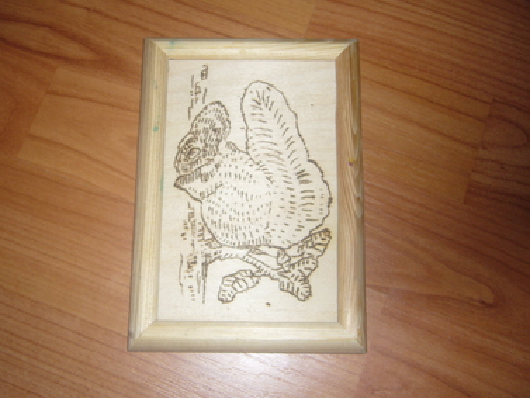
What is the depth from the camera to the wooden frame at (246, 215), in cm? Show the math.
Edges: (246, 39), (246, 352)
Real size across the view ≈ 19.0 cm
Size in the image = 352 − 39 = 313 px
Focal length ≈ 640 px
Depth = focal length × real size / size in the image = 640 × 19.0 / 313 = 38.8 cm
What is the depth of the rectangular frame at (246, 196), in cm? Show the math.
Edges: (246, 39), (246, 352)
Real size across the view ≈ 19.0 cm
Size in the image = 352 − 39 = 313 px
Depth = focal length × real size / size in the image = 640 × 19.0 / 313 = 38.8 cm
